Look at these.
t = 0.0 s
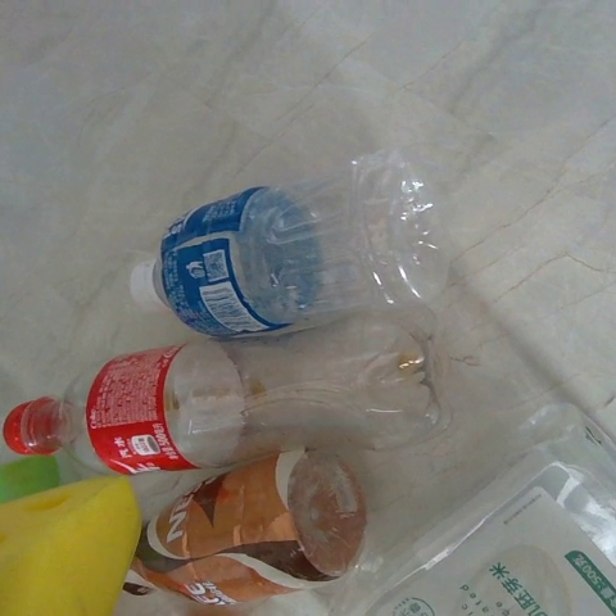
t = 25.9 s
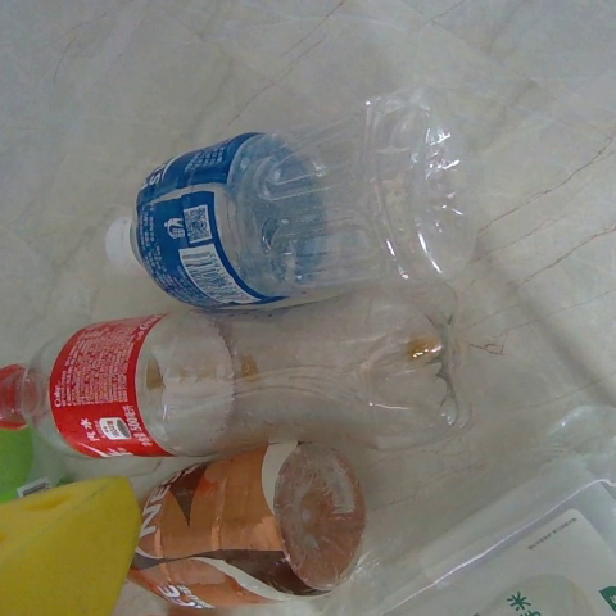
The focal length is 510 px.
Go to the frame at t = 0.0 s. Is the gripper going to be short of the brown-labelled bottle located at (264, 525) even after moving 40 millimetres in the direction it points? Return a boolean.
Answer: true
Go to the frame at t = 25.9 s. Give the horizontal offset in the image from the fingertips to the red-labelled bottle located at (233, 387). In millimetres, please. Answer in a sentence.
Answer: It comes to 58 millimetres to the left.
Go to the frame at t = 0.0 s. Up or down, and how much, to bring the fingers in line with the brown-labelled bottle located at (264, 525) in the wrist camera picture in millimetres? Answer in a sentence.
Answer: You need 97 millimetres down.
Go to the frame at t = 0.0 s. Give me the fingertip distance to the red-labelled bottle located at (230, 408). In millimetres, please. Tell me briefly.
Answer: 149 millimetres.
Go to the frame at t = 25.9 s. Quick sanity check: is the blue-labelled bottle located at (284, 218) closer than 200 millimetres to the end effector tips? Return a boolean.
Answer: true
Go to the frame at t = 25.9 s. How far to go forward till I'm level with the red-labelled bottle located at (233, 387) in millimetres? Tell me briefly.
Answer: Approx. 92 millimetres.
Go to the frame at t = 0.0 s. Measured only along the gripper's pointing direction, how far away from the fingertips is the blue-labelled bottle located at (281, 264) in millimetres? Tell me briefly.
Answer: Around 117 millimetres forward.
